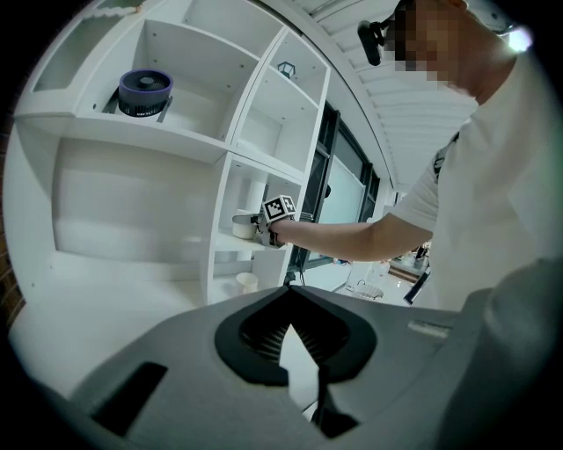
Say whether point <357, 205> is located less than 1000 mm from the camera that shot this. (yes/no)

no

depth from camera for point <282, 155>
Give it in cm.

57.3 cm

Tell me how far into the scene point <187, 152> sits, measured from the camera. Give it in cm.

34.9 cm

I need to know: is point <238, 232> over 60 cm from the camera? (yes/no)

no

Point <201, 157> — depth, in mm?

405 mm

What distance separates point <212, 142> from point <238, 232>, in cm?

28.8 cm

